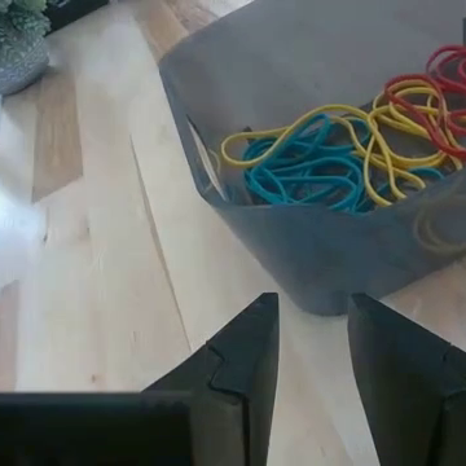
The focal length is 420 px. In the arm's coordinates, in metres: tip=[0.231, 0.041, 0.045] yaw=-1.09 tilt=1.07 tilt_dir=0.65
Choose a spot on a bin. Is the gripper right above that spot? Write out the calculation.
Bin: pixel (294, 56)
Where the gripper would land: (356, 390)
Offset right in the picture ≈ -0.004 m
Offset up in the picture ≈ 0.152 m
Picture right, in the arm's axes = (cos(yaw), sin(yaw)) = (cos(-1.09), sin(-1.09)) = (0.462, -0.887)
Picture up, in the arm's axes = (-sin(yaw), cos(yaw)) = (0.887, 0.462)
Move = offset right · picture right + offset up · picture up = -0.004 · (0.462, -0.887) + 0.152 · (0.887, 0.462) = (0.133, 0.074) m
Goal = tip + move = (0.231, 0.041) + (0.133, 0.074) = (0.364, 0.115) m
Length of the move = √(0.133² + 0.074²) = 0.152 m
Lined up (within 0.02 m)? 0.152 ≥ 0.02, so no
